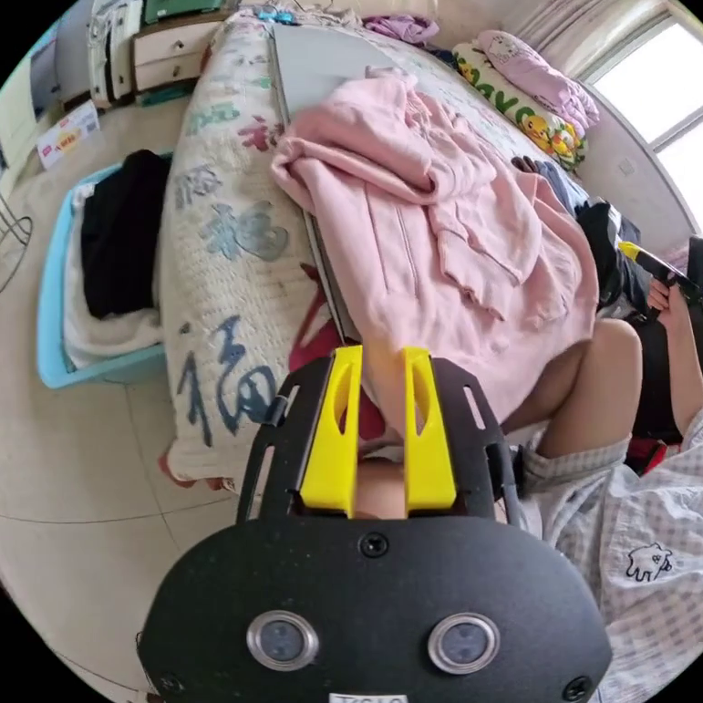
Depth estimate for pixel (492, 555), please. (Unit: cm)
3.9

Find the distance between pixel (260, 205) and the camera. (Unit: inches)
9.0

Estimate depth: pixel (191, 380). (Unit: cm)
18.6

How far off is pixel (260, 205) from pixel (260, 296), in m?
0.106

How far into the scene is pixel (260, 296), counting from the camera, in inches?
8.1

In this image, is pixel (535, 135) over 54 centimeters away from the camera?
Yes

